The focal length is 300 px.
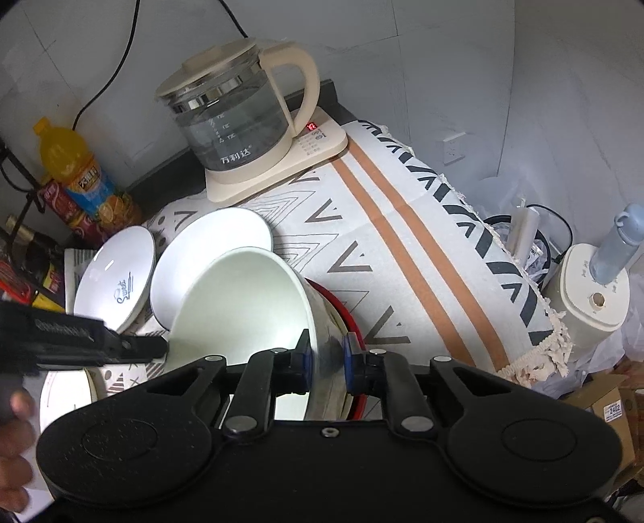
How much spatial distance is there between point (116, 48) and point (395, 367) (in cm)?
55.4

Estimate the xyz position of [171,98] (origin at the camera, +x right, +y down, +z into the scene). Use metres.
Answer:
(-0.192, -0.200, 0.287)

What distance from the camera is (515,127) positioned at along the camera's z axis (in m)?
0.732

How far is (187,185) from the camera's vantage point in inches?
18.61

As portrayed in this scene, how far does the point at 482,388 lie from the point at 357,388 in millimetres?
41

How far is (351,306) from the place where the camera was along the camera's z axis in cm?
28.8

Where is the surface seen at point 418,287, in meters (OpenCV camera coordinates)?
(0.087, 0.024, 0.283)

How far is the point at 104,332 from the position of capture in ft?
0.435

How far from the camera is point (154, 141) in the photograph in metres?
0.448

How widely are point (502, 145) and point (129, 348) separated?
1078 millimetres

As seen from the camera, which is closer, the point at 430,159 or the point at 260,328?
the point at 260,328

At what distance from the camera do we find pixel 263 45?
1.312 ft

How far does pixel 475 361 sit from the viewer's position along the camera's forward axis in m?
0.234

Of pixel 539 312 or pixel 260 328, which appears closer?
pixel 260 328

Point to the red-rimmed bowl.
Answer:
(346, 318)

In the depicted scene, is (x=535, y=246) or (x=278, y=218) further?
(x=535, y=246)

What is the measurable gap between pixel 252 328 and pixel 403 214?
213 mm

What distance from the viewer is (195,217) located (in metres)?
0.419

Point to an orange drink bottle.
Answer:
(77, 173)
